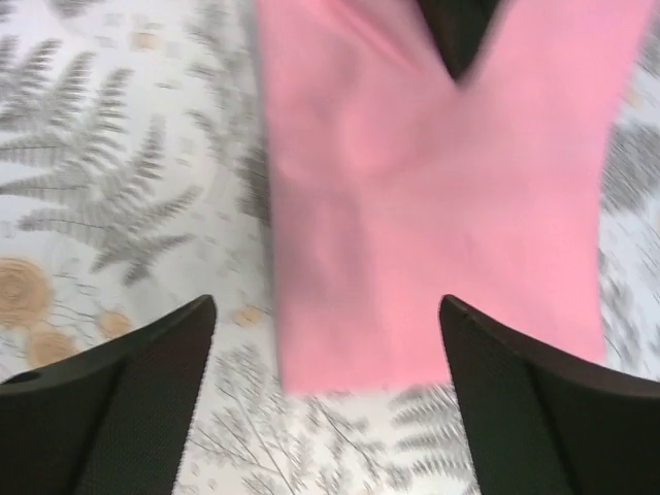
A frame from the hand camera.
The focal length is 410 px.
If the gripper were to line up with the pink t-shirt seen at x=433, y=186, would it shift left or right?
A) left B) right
B) right
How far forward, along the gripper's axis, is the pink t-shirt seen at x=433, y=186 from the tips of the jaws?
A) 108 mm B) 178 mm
A) 108 mm
